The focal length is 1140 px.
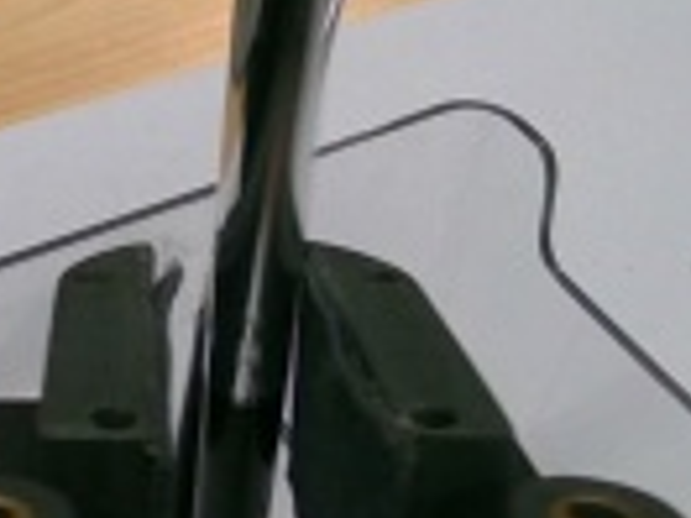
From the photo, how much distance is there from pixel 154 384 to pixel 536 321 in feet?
0.28

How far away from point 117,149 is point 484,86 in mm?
104

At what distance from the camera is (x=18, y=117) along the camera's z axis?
12.69 inches

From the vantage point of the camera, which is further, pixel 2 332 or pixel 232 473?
pixel 2 332

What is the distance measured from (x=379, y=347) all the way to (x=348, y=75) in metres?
0.24

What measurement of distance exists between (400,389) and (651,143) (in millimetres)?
252

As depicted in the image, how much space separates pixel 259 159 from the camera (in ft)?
0.29

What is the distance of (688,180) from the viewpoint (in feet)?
1.02

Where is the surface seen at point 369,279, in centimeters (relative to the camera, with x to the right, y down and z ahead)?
(0.2, 0.2, 10.0)

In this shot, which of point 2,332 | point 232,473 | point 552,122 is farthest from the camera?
point 552,122

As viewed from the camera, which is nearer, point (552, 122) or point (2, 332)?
point (2, 332)

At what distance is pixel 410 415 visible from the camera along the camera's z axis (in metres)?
0.08

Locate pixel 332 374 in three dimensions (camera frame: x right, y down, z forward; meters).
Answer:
(-0.001, 0.009, 0.087)

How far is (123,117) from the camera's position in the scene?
298 mm

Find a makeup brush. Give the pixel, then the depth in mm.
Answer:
(259, 201), 89 mm

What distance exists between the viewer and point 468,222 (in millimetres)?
159

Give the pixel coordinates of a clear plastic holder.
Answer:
[625,410]

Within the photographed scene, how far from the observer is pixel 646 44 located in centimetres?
35.0

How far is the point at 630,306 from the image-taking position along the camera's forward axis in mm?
276
